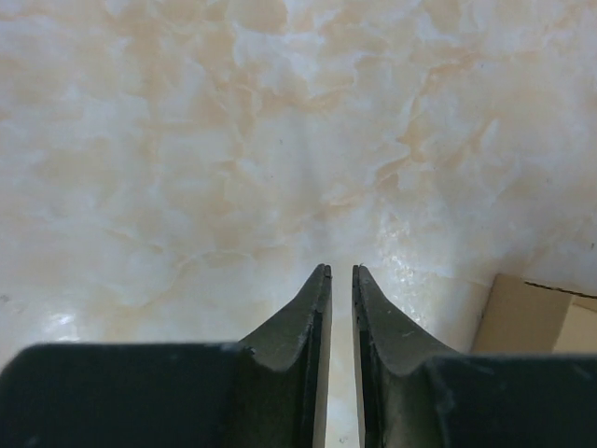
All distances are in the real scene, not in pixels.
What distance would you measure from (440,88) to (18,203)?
20.6cm

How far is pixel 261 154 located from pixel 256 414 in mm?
162

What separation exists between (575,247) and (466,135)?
0.323 ft

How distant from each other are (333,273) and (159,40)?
0.443 ft

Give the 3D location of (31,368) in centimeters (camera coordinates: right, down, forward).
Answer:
(-2.2, 1.2, 3.5)

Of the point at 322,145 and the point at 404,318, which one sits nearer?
the point at 404,318

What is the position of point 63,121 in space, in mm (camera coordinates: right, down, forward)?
(-100, -44, 184)

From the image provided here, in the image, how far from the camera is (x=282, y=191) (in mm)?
199

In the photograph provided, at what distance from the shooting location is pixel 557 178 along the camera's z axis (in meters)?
0.221

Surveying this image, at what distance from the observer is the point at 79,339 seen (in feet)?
0.621

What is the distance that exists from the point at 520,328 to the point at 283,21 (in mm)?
189

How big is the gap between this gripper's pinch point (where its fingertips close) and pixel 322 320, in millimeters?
49

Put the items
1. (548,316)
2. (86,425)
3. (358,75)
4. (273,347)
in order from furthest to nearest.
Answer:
1. (358,75)
2. (548,316)
3. (273,347)
4. (86,425)

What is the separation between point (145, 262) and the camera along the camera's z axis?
19.1cm

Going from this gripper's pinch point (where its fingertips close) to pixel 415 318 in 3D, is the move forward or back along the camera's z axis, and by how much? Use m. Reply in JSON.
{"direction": "forward", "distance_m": 0.064}

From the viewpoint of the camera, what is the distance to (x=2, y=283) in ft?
0.603

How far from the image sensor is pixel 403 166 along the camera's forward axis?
0.207 m

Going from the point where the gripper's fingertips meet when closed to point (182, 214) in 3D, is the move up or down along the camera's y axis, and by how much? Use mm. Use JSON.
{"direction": "up", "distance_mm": 24}

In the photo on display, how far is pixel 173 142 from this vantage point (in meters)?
0.191

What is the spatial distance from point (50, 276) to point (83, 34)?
106 millimetres

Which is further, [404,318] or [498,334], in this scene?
[498,334]

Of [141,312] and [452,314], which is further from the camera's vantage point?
[452,314]

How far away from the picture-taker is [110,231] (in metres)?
0.189

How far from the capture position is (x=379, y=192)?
20.6 cm

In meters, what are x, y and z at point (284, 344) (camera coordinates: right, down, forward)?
(-0.002, 0.023, 0.079)

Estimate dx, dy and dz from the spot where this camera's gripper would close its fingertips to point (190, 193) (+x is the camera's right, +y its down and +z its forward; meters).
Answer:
(-0.065, -0.033, 0.044)

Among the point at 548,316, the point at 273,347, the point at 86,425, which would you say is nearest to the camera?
the point at 86,425
